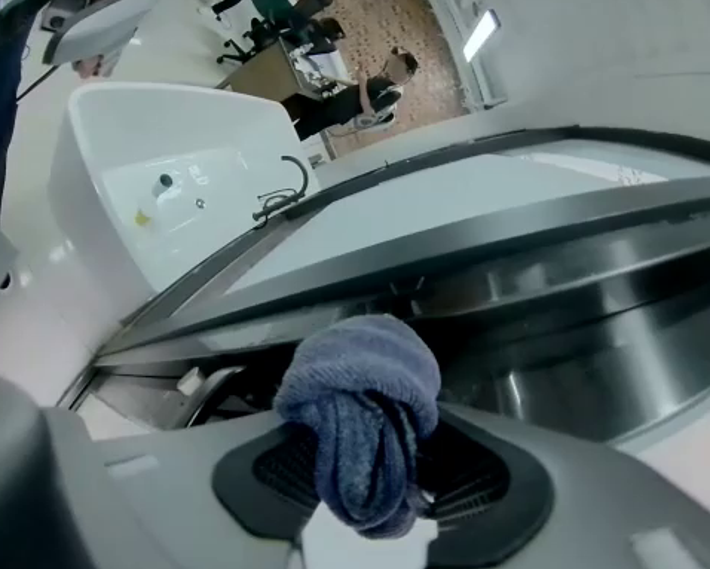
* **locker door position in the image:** No locker door in this image
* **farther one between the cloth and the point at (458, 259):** The point at (458, 259)
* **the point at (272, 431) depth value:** 72 mm
